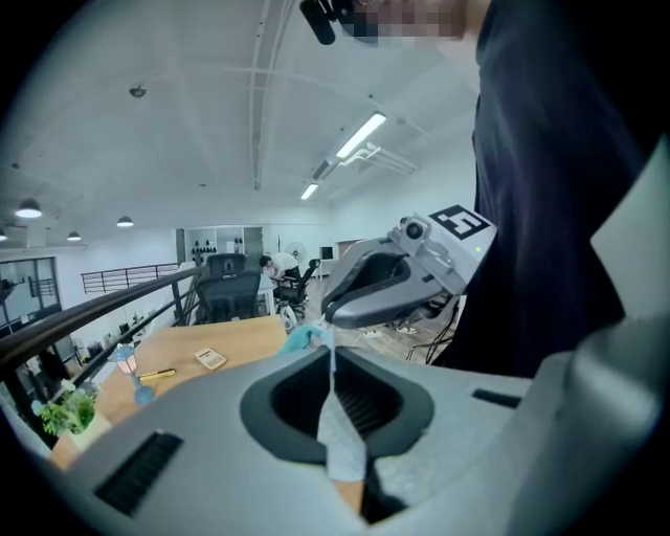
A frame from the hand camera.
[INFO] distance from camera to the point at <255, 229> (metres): 5.07
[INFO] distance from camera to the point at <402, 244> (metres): 0.17
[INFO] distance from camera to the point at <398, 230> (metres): 0.18
